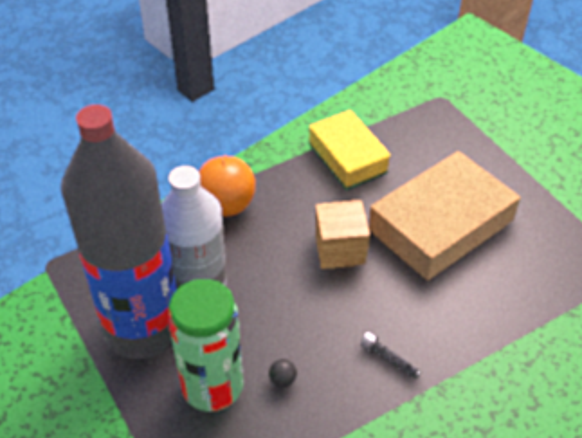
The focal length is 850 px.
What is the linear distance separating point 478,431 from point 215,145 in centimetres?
174.8

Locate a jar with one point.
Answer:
(206, 343)

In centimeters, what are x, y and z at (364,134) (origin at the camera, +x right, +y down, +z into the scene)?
(9.6, -11.0, 111.3)

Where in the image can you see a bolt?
(388, 354)

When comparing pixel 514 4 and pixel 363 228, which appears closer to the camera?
pixel 363 228

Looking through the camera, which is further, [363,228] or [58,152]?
[58,152]

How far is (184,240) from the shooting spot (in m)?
0.89

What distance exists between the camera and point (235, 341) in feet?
2.67

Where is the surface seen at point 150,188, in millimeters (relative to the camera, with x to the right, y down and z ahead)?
(-127, -28, 770)

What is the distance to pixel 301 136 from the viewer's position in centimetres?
116.3

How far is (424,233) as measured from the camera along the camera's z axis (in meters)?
0.99

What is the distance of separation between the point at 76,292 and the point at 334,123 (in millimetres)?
398

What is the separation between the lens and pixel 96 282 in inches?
32.83

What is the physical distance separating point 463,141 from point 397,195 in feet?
0.59

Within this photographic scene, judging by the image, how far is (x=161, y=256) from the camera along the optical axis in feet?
2.73

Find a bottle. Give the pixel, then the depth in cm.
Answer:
[119,237], 77.5 cm

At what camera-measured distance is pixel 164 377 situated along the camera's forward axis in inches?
35.82

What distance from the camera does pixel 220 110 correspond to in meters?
2.61

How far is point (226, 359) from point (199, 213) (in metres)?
0.16

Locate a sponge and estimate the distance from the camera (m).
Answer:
[348, 150], 1.093 m
